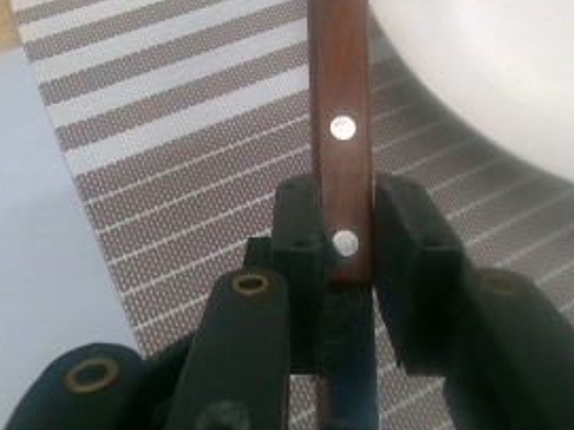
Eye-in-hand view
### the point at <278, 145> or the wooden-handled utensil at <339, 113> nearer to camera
the wooden-handled utensil at <339, 113>

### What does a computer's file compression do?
File compression reduces the amount of storage space that a file takes up.

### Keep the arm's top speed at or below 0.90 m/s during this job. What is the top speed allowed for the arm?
The top speed allowed for the arm is 0.90 m/s.

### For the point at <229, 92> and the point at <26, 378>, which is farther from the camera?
the point at <229, 92>

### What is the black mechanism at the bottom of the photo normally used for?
It is normally used for picking up and holding objects.

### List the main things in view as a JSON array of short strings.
["black gripper", "brown wooden handle with two metal rivets", "grey and white striped woven mat", "white rounded dish", "pale blue flat surface"]

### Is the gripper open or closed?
The gripper is closed, with its fingers around an object.

